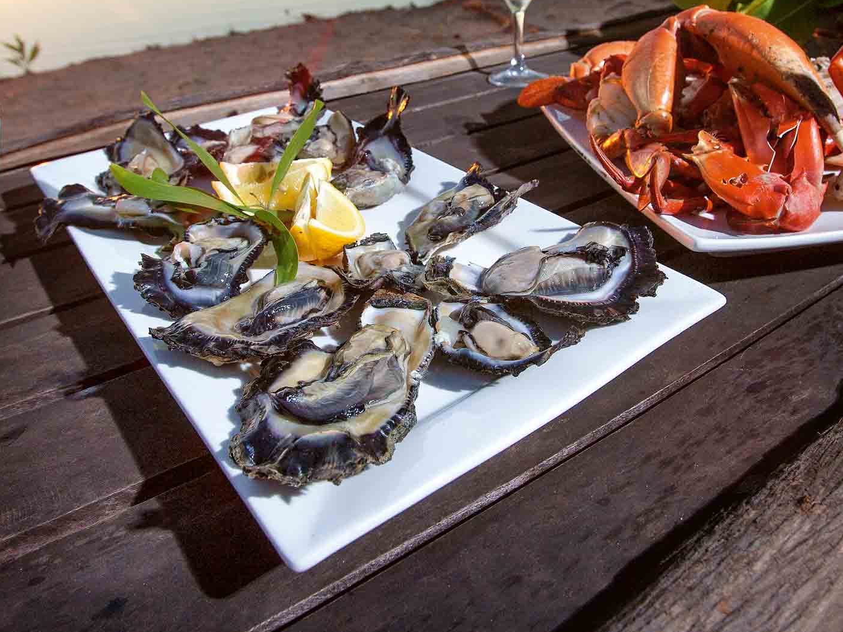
1. What's the camera's distance to the herb sprig near (x=224, y=205)? Use m. Format: JSON
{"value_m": 0.414}
2. Estimate how far from the lens the oyster shell near (x=566, y=275) is. Use m. Format: JSON
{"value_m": 0.386}
3. what is distance of point (x=672, y=465) to the camera
Use m. Format: JSON
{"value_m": 0.329}
4. Figure out whether point (x=620, y=310) or point (x=687, y=492) is nearer the camera. Format: JSON
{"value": "point (x=687, y=492)"}
5. What's the depth of the white square plate near (x=444, y=389) in this frame? Use m. Format: JSON
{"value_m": 0.345}
6. If I'm looking through this camera, how far away is point (x=148, y=498)? Use m. Format: JSON
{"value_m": 0.322}
